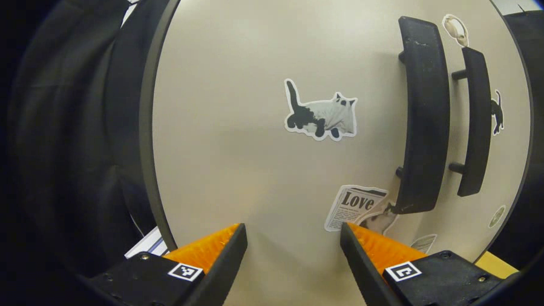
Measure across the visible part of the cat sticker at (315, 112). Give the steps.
True size ≈ 5.1 cm
Endpoints: (288, 105), (356, 124)
Apparent size = √((356 − 288)² + (124 − 105)²) = 71 px
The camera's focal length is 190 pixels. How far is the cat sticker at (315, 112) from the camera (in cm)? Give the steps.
Distance = focal length × true size ÷ apparent size = 190 × 5.1 ÷ 71 = 13.6 cm
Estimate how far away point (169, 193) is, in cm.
14.9
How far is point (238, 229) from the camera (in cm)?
13.6
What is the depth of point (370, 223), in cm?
14.1
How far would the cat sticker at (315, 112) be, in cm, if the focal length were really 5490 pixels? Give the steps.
Distance = focal length × true size ÷ apparent size = 5490 × 5.1 ÷ 71 = 394.4 cm
